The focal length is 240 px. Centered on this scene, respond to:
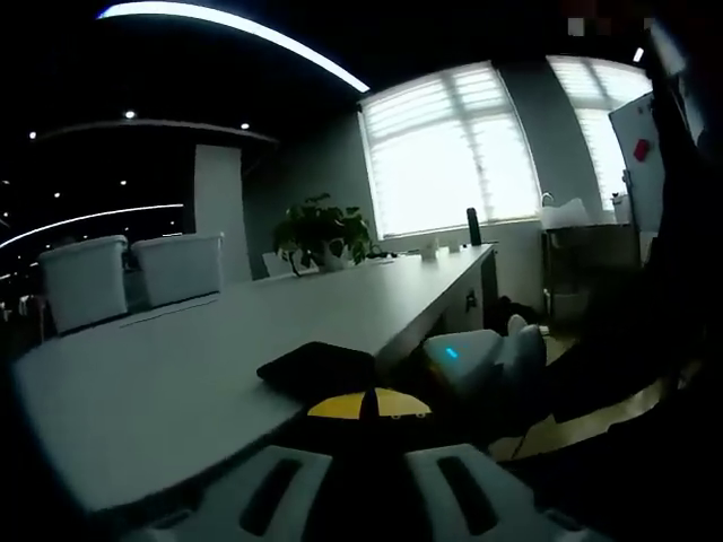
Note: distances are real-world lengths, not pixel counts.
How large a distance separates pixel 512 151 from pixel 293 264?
6.978 feet

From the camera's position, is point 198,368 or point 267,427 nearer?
point 267,427

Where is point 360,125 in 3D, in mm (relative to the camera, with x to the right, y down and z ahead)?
(-98, -1793, 2458)

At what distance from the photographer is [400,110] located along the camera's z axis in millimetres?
2200

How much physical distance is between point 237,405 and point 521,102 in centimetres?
273.3

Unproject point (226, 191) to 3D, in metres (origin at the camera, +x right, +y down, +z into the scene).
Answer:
(-1.912, -1.121, 2.634)

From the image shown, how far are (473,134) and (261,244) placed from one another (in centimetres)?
352.5

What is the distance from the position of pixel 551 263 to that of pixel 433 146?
158.7 centimetres

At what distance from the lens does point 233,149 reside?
8.717 feet

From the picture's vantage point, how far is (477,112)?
1.776 metres

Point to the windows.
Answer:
(453, 147)

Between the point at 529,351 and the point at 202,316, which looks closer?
the point at 529,351

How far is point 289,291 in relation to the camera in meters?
0.512

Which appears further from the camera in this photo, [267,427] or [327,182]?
[327,182]

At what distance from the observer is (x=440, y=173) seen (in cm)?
212.9

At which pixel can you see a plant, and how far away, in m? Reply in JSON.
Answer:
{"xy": [322, 232], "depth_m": 0.920}

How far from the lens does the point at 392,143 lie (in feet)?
7.647

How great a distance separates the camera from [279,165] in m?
3.267

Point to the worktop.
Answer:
[170, 373]

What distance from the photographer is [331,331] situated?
0.203 meters
